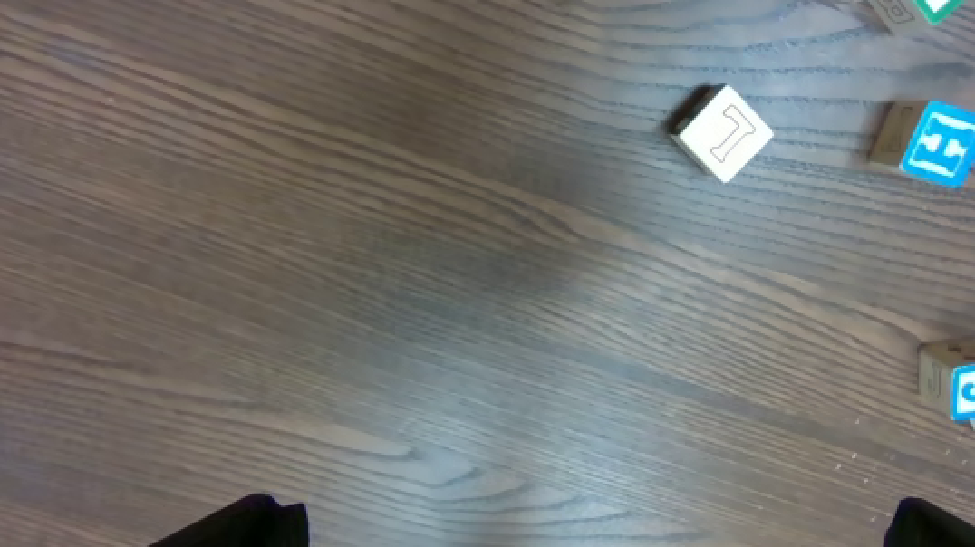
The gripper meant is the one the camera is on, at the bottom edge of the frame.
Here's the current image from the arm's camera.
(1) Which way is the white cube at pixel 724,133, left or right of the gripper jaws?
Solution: Right.
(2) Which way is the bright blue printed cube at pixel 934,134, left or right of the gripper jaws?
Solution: Right.
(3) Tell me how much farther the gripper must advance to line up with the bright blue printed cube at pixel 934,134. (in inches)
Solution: 7.5 in.
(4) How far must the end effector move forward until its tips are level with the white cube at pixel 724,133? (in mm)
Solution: 193 mm.
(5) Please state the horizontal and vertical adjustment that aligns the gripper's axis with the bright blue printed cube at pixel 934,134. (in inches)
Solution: 6.2 in to the right; 1.4 in up.
